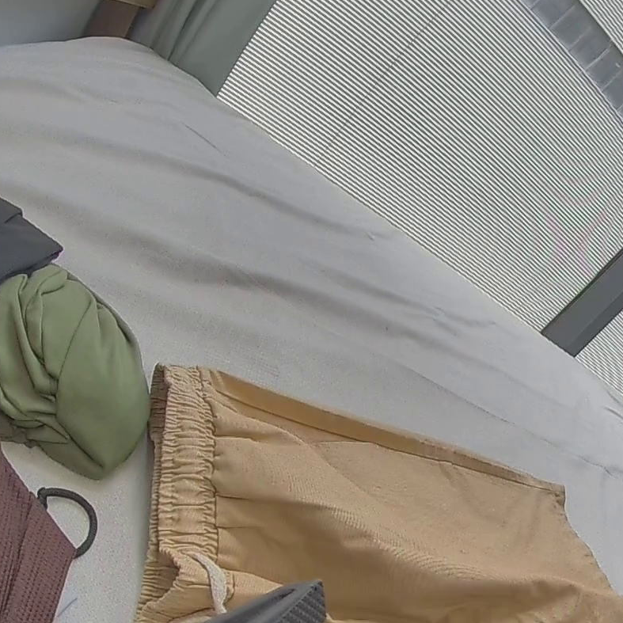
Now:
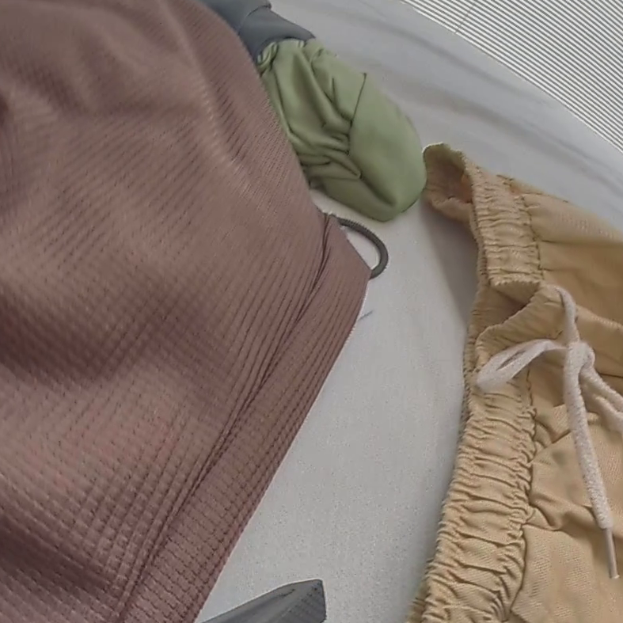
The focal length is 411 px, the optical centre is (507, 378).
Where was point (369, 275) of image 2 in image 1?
[73, 555]
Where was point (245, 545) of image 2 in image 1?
out of view
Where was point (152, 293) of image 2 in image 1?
moved
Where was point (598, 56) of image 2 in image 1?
[445, 179]
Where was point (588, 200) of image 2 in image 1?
[375, 371]
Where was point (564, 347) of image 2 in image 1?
out of view
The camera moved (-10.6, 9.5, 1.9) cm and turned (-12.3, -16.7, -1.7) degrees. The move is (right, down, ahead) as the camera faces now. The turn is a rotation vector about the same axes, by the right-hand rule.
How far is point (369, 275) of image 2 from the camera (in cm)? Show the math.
Same point in image 1: (73, 555)
Lens distortion: too large to triangulate
Depth by eye: about 18.2 cm
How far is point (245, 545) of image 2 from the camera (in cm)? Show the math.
Same point in image 1: out of view, so can't triangulate
Depth by eye: about 9.4 cm
